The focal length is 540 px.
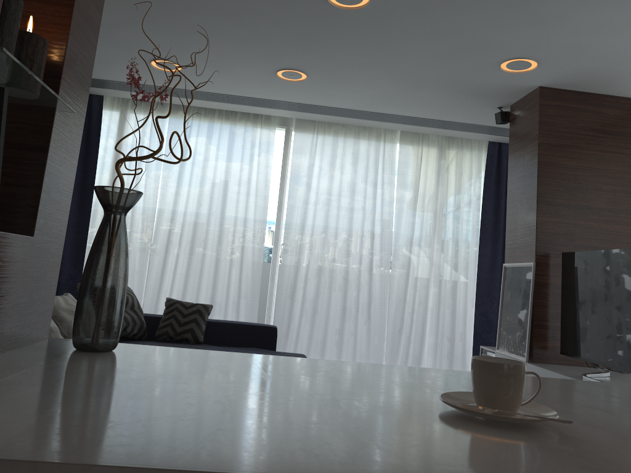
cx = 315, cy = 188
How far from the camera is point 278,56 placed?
4.06 metres

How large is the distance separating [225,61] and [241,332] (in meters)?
2.29

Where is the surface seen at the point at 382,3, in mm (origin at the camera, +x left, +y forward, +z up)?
(-391, 3155, 1071)

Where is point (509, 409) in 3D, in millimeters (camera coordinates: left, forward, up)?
(-300, 842, -343)

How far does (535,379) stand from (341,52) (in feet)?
9.76

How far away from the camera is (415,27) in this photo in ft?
11.2

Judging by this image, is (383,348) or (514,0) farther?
(383,348)

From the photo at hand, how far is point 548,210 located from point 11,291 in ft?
12.4

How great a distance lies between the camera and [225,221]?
5475 millimetres

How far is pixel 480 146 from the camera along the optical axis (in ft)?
19.0

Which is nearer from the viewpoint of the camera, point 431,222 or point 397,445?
point 397,445

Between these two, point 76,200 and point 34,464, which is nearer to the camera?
point 34,464

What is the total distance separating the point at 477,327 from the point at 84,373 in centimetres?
517

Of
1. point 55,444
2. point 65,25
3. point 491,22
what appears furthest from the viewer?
point 491,22

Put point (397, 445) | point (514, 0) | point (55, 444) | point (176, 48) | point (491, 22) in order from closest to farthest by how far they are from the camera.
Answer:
point (55, 444), point (397, 445), point (514, 0), point (491, 22), point (176, 48)

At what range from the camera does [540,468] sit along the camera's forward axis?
618mm

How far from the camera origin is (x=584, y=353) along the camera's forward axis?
11.5 ft

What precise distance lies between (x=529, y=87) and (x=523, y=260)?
1330 millimetres

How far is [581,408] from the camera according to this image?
3.28 ft

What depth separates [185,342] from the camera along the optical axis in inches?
176

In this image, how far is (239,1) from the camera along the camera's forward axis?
3.29 meters

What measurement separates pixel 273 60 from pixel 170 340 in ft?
7.90

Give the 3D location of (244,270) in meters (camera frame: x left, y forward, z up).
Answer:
(0.71, 5.41, -0.82)
